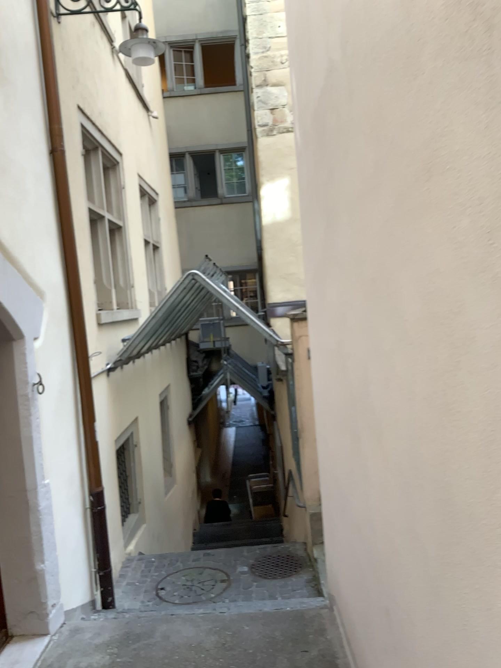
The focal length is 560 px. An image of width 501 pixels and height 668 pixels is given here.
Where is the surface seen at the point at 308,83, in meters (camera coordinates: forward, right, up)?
(2.92, 0.29, 1.29)

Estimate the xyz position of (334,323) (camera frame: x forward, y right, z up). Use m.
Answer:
(2.62, 0.39, 0.04)

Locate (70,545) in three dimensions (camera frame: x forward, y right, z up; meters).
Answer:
(3.78, -1.22, -1.44)

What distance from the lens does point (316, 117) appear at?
108 inches

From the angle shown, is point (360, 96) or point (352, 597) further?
point (352, 597)

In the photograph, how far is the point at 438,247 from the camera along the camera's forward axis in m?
1.19

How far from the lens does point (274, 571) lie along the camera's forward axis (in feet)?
15.2

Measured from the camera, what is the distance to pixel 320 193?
2.75 m

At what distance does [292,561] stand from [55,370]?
266 centimetres

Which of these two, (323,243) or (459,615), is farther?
(323,243)

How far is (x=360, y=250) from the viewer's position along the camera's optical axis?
196 centimetres

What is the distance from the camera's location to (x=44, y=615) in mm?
3318

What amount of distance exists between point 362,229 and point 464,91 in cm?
90

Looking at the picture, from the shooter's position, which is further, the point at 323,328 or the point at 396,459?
the point at 323,328

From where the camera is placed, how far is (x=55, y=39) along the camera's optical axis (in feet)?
13.5

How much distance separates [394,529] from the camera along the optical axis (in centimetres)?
177

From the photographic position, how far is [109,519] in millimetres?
4582

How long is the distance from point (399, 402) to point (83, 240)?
3.46m

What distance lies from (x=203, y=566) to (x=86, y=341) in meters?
2.26

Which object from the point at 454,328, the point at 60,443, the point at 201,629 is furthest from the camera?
the point at 60,443

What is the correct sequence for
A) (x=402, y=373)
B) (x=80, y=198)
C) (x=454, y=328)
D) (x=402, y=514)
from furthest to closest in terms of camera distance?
(x=80, y=198), (x=402, y=514), (x=402, y=373), (x=454, y=328)

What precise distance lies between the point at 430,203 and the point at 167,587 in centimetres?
400

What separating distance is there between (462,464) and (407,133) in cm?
77
